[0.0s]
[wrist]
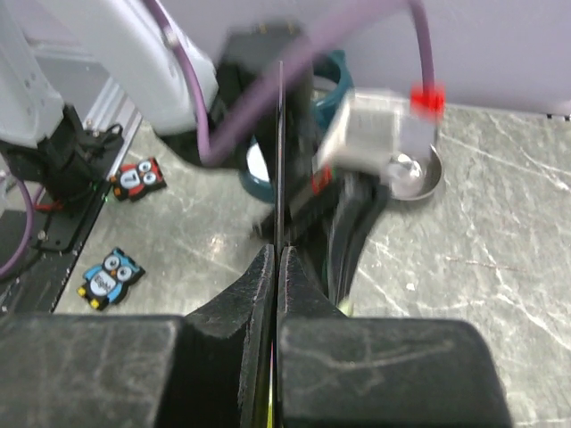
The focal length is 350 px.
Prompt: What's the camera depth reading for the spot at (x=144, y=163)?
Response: 20.0 inches.

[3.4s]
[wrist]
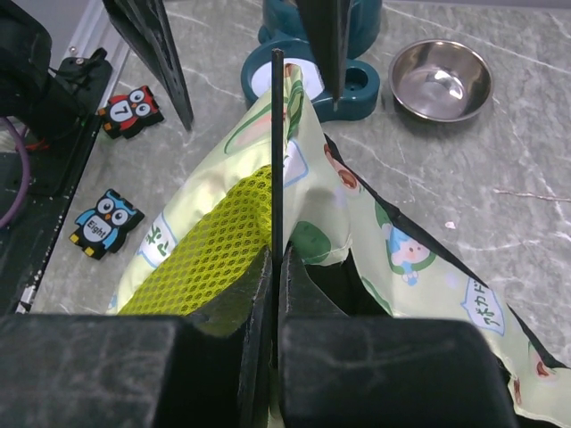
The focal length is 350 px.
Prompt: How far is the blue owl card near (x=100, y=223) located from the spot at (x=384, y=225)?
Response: 12.3 inches.

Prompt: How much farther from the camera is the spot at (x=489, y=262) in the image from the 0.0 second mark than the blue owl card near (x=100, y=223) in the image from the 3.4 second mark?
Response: 3.2 inches.

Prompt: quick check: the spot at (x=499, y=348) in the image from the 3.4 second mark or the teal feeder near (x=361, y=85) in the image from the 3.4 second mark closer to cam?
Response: The spot at (x=499, y=348) in the image from the 3.4 second mark.

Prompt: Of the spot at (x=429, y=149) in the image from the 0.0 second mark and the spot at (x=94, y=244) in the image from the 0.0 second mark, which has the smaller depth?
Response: The spot at (x=429, y=149) in the image from the 0.0 second mark.

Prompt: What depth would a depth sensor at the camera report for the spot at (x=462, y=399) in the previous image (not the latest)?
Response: 1.1 inches.

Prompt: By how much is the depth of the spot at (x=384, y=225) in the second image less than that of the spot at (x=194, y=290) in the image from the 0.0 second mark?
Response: 8.8 inches.

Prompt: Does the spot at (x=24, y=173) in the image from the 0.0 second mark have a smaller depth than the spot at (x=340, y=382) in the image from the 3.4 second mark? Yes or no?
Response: No.

